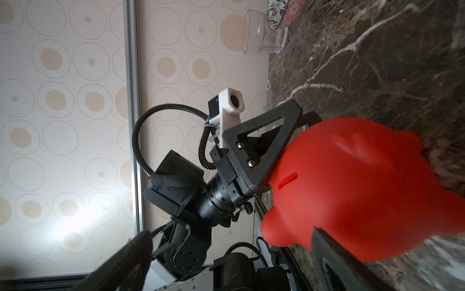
(1) Are you pointing at the red piggy bank closely enough that the miss is under 0.041 metres? Yes or no?
Solution: no
(2) After going 0.03 metres forward, am I still short of the red piggy bank? Yes or no?
Solution: no
